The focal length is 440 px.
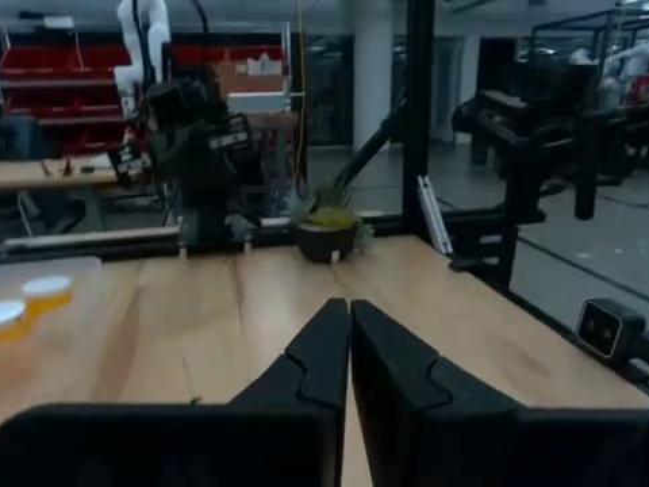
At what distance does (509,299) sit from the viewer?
0.554m

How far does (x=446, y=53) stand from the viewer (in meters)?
4.737

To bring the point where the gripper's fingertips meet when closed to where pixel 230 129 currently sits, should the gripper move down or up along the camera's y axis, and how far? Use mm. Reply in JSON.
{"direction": "up", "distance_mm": 163}

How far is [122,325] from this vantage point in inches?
19.77

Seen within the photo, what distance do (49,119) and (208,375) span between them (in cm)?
389.9

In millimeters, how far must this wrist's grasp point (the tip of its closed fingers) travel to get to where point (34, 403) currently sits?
395

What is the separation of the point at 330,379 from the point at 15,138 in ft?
13.007

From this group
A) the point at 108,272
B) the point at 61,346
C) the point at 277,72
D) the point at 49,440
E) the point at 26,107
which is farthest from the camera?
the point at 26,107

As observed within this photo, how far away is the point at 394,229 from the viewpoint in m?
0.816

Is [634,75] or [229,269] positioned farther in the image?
[634,75]

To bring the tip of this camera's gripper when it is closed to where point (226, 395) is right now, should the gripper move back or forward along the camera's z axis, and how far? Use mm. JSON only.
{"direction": "forward", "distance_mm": 274}

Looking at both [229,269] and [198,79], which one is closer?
[198,79]

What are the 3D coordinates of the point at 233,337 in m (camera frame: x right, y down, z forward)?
(-0.100, 0.103, 0.475)

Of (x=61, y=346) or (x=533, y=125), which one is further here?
(x=533, y=125)

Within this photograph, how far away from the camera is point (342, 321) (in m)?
0.091

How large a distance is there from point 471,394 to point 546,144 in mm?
791

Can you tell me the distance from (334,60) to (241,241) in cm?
443.2

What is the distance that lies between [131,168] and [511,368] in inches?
19.34

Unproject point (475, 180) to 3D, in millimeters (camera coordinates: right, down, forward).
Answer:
(1439, -600, 4221)

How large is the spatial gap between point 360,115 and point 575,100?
4327mm

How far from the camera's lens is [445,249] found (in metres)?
0.725

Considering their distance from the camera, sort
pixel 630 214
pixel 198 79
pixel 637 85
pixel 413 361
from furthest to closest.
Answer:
pixel 637 85, pixel 630 214, pixel 198 79, pixel 413 361

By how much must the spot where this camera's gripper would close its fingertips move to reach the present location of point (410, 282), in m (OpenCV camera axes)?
(0.111, 0.034, 0.502)

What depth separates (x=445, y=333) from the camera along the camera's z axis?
48.2 cm

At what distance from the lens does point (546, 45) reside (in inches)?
185.05

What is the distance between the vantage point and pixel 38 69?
149.89 inches

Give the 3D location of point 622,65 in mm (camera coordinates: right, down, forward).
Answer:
(3084, -1840, 4571)
